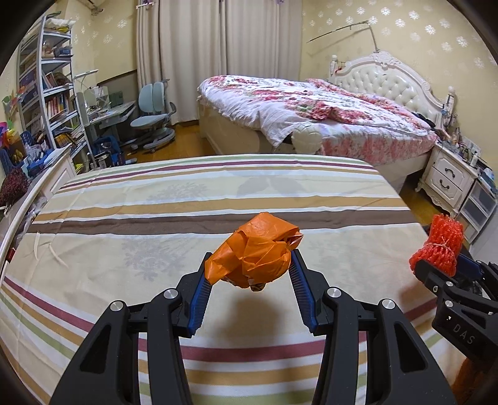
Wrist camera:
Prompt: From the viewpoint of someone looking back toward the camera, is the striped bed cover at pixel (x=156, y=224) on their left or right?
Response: right

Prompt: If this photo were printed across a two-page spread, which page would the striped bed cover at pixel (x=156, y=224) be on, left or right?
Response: left

